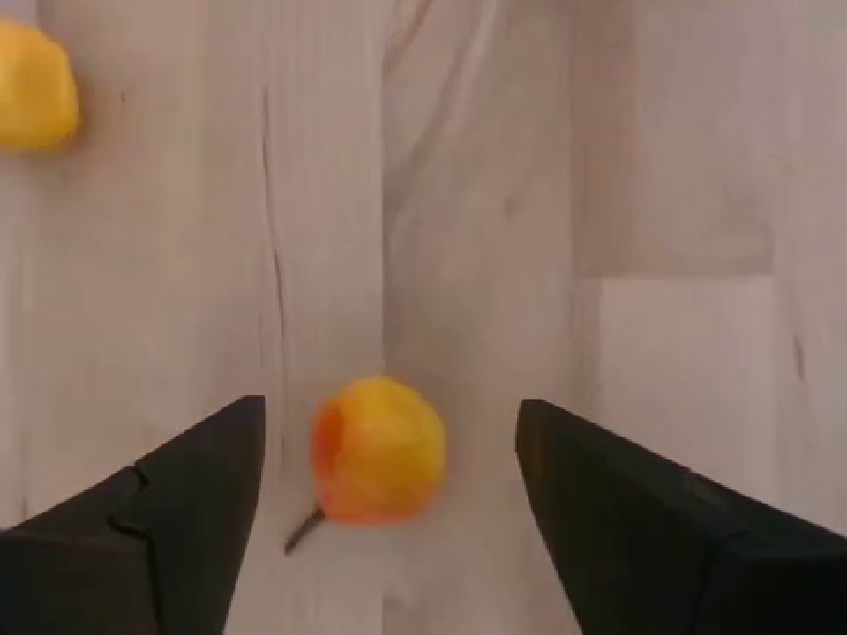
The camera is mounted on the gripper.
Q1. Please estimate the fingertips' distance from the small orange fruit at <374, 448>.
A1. 0.9 cm

